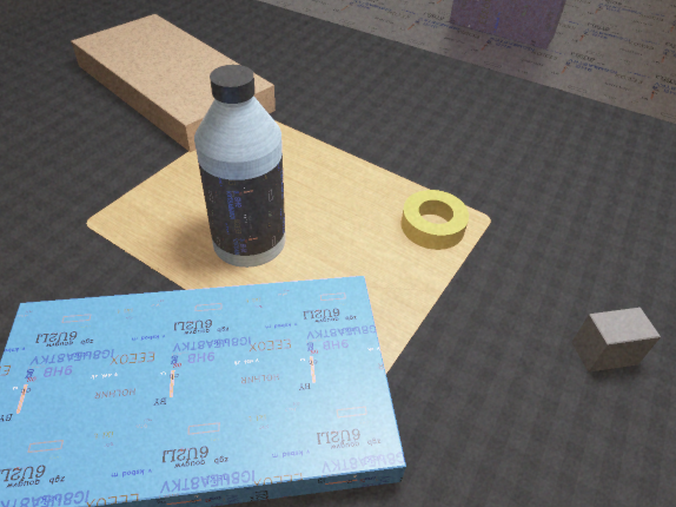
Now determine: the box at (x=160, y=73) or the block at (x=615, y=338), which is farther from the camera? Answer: the box
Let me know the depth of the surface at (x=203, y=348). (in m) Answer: about 0.382 m
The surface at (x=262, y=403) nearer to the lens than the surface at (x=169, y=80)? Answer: yes
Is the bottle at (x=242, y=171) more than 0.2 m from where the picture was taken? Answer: yes
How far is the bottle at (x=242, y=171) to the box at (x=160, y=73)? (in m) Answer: about 0.293 m
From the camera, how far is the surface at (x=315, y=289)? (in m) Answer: about 0.420 m
